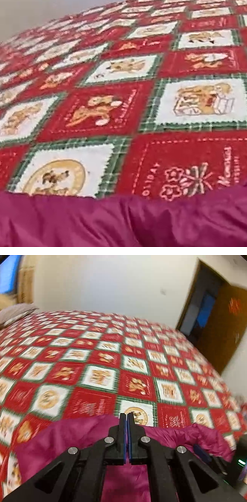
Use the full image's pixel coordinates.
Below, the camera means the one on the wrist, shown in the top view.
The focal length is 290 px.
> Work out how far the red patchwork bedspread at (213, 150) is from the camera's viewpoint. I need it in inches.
It's about 7.0 inches away.
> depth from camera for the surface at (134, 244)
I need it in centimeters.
It's roughly 10.6 centimeters from the lens.
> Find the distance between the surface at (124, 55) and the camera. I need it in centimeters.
It's 38.4 centimeters away.
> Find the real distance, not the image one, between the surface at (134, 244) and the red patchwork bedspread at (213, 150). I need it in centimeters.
~9.5 centimeters
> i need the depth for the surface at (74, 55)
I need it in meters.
I'd say 0.457 meters.
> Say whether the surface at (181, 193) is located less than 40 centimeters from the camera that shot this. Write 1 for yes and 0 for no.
1
